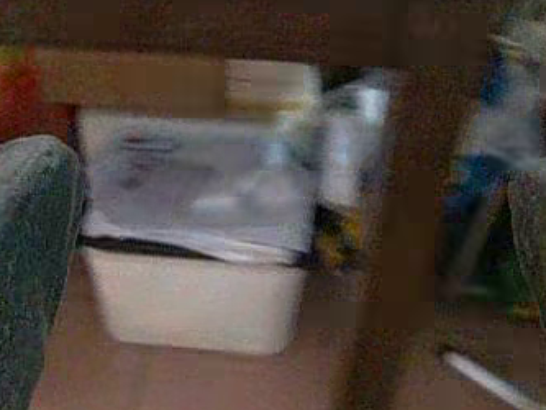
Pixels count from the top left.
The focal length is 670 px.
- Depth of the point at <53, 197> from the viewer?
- 0.087 m
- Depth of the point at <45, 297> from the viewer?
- 0.085 m
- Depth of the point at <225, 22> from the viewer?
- 0.486 m
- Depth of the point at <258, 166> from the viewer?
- 1.001 m
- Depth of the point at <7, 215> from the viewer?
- 0.073 m
